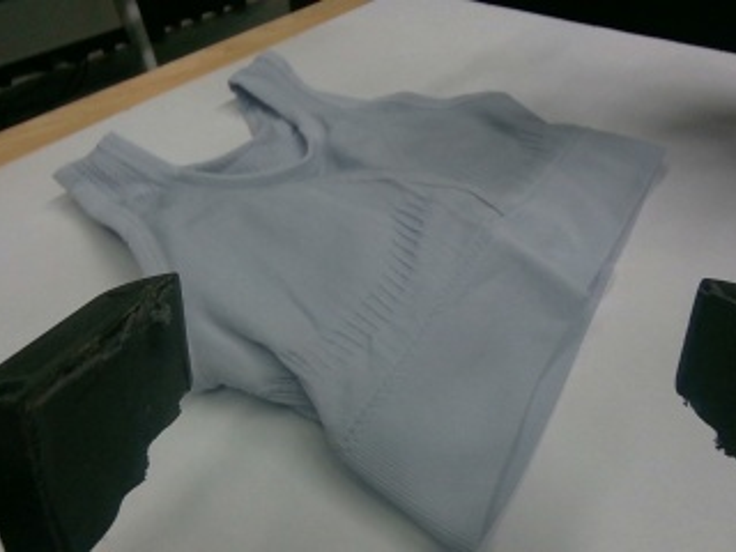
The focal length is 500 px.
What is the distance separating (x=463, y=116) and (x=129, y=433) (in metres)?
0.35

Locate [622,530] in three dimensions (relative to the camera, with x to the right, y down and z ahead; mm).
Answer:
(93, 93, 179)

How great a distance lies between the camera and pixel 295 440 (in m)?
0.21

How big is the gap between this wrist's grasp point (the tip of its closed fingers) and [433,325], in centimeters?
10.9

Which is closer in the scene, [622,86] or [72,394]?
[72,394]

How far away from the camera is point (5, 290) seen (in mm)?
278

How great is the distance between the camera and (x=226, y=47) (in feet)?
1.85

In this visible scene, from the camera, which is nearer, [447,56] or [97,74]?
[447,56]

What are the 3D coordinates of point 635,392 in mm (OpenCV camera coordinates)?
(120, 52, 219)

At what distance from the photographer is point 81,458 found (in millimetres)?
63

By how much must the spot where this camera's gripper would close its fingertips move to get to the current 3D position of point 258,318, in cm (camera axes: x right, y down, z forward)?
(-5.9, 1.0, 9.7)

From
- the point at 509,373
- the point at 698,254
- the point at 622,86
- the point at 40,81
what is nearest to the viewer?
the point at 509,373

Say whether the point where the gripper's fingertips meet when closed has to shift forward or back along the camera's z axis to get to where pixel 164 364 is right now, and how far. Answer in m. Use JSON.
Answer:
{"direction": "back", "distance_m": 0.034}

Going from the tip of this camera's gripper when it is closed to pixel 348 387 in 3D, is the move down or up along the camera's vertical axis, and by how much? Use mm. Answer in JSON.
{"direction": "down", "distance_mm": 36}

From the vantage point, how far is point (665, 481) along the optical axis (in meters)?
0.19

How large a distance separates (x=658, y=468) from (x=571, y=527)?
4.6 centimetres

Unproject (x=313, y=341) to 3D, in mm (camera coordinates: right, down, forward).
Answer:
(-22, 27, 206)

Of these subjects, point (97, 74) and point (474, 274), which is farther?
point (97, 74)

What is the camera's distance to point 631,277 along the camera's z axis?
268 mm

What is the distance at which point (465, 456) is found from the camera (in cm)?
19.1

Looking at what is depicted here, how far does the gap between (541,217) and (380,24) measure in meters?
0.38

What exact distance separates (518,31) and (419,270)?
0.42 m

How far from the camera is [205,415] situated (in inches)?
8.63

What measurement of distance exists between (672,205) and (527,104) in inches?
5.98

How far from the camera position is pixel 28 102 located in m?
1.63

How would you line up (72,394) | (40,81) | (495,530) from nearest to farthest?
(72,394), (495,530), (40,81)

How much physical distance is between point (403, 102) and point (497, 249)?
0.646ft
